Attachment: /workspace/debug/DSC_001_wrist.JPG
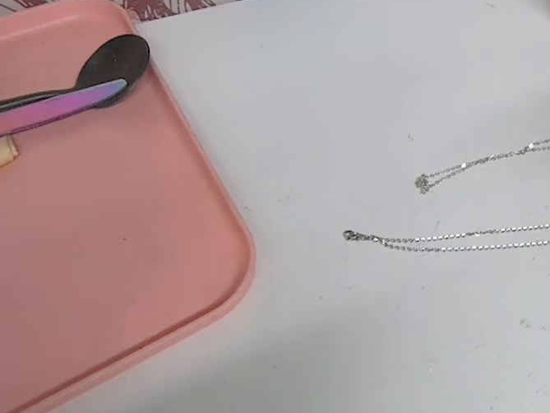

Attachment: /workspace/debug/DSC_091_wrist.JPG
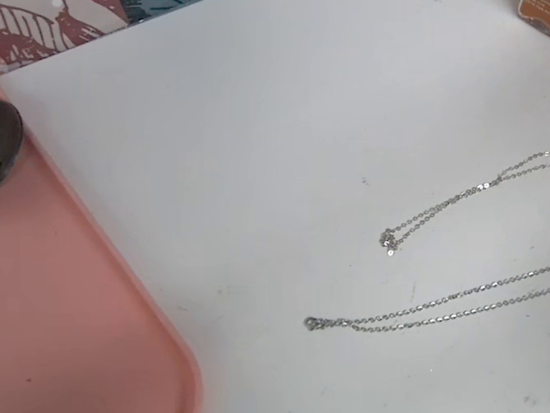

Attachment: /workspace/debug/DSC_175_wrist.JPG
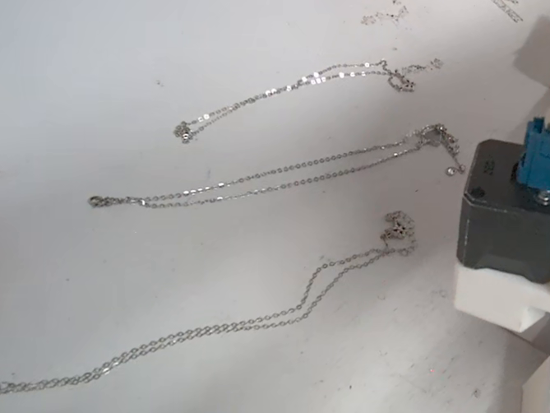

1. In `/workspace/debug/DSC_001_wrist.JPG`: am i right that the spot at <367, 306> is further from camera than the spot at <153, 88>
No
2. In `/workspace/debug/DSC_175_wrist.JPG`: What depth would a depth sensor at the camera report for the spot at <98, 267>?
27.6 cm
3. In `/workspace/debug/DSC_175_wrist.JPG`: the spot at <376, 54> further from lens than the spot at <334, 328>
Yes
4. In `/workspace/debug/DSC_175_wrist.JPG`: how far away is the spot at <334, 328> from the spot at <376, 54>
19.1 cm
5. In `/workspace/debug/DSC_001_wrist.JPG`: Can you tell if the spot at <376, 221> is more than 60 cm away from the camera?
No
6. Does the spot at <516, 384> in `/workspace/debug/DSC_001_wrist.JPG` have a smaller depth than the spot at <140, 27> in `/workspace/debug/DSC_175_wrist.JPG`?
Yes
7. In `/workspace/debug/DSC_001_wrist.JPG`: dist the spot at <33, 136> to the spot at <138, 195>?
8.0 cm
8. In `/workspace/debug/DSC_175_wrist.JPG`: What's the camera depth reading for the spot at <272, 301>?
26.5 cm
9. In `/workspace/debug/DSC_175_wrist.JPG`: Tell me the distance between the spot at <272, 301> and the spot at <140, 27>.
19.1 cm
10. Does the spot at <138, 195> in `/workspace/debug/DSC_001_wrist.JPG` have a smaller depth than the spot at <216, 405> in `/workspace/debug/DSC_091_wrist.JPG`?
No
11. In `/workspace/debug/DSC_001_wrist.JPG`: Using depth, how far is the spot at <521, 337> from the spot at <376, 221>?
10.4 cm
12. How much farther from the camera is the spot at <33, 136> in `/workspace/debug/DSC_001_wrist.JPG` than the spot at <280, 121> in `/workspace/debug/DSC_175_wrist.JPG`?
5.7 cm
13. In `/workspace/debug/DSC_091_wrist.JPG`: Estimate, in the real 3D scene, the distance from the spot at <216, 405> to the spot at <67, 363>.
6.7 cm
